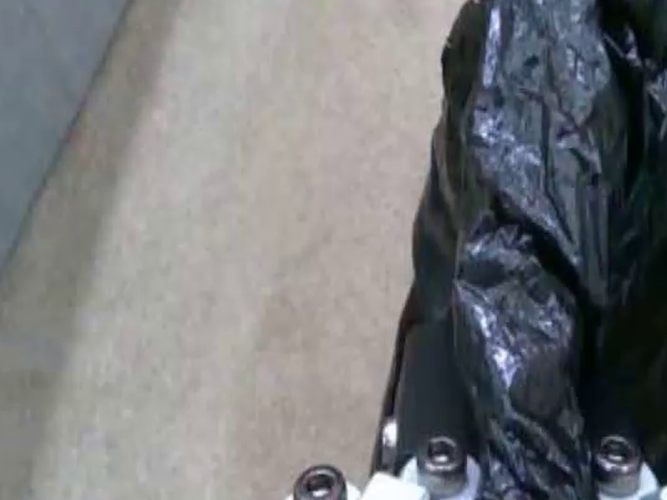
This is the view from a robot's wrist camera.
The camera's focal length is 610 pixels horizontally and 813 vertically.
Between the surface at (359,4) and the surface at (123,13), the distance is 22.6 centimeters.
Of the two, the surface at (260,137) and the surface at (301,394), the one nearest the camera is the surface at (301,394).
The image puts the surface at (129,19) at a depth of 63.0 centimeters.
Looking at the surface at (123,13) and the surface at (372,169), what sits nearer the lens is the surface at (372,169).
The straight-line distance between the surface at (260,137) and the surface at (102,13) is 17.7 centimeters.
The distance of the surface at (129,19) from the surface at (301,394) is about 34.4 centimeters.
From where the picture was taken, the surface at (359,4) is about 57.2 centimeters away.
